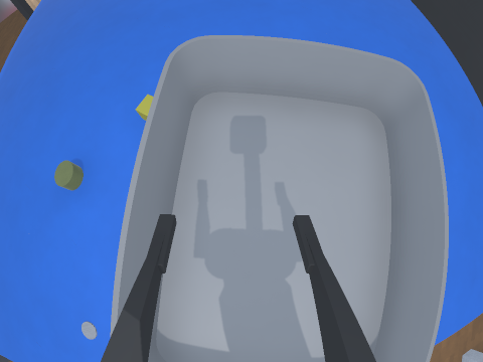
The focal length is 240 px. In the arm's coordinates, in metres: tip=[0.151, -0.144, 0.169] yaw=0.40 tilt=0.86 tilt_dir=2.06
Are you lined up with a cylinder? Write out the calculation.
Cylinder: at (68, 175)
Where the gripper would land if lowered vertically: (241, 231)
Gap right in the picture ≈ -0.195 m
Gap up in the picture ≈ 0.054 m
Picture right, in the arm's axes = (cos(yaw), sin(yaw)) = (cos(0.40), sin(0.40)) = (0.921, 0.389)
Picture up, in the arm's axes = (-sin(yaw), cos(yaw)) = (-0.389, 0.921)
Move = gap right × picture right + gap up × picture up = -0.195 × (0.921, 0.389) + 0.054 × (-0.389, 0.921) = (-0.201, -0.026) m
Target = tip + move = (0.151, -0.144) + (-0.201, -0.026) = (-0.050, -0.170) m
Distance to move = √((-0.201)² + (-0.026)²) = 0.203 m
Lined up (within 0.02 m)? 0.203 ≥ 0.02, so no
